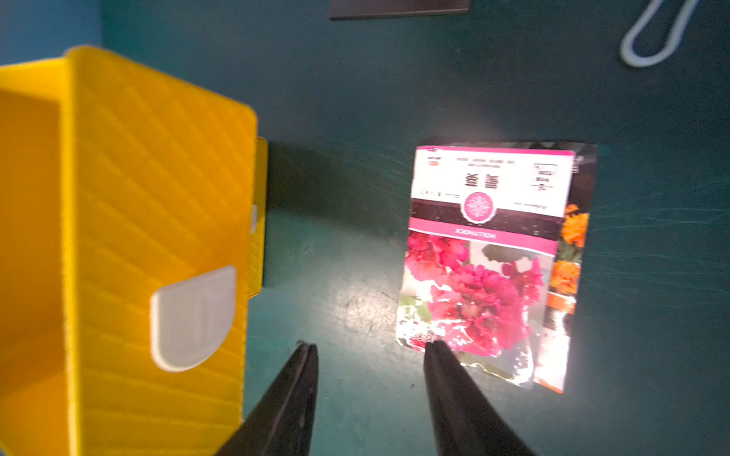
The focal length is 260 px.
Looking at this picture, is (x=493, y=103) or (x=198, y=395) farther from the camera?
(x=493, y=103)

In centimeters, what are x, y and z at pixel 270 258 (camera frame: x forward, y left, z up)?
(33.2, 12.2, -4.8)

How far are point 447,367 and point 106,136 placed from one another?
12.8 centimetres

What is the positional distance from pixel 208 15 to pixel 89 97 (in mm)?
390

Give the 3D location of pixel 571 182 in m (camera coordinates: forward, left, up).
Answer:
(0.185, -0.150, 0.024)

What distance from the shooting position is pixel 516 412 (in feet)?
0.694

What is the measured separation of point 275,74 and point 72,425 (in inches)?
12.54

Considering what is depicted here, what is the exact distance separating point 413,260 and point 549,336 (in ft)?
0.380

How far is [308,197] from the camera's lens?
297 mm

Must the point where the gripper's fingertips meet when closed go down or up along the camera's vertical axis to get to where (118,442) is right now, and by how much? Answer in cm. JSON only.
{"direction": "down", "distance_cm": 2.8}

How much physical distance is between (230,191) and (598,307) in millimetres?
252

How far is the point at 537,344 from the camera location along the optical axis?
0.201 metres

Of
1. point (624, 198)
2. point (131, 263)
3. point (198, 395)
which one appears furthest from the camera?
point (624, 198)

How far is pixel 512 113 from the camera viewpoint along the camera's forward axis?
201 millimetres

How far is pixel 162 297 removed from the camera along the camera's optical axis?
0.314ft

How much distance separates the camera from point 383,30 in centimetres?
24.3

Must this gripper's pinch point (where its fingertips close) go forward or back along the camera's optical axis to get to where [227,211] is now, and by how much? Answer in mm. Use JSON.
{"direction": "forward", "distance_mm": 31}

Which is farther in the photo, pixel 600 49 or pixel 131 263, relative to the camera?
pixel 600 49

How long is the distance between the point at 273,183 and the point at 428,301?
0.224 m

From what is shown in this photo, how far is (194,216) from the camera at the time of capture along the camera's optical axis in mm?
111

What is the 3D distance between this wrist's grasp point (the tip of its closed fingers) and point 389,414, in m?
0.223

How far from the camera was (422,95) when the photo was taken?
9.11 inches

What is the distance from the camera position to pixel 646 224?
0.169m

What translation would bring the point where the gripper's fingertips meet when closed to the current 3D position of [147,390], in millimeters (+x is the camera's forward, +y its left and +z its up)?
(8, 92, -13)

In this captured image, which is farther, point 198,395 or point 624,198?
point 624,198

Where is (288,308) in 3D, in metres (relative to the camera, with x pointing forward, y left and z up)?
(0.323, 0.096, -0.106)

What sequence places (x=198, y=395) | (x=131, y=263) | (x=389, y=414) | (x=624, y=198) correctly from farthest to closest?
(x=389, y=414) > (x=624, y=198) > (x=198, y=395) > (x=131, y=263)
